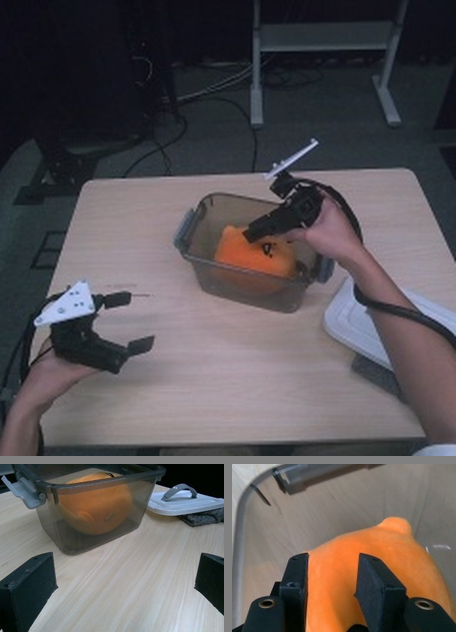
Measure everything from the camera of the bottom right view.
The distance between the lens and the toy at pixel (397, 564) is 13.8 cm.
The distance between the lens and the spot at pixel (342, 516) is 29.5 cm.
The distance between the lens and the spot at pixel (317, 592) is 13.3 cm.
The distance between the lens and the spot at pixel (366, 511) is 29.1 cm.
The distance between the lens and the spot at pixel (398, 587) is 7.6 cm.
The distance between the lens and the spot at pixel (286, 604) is 7.2 cm.
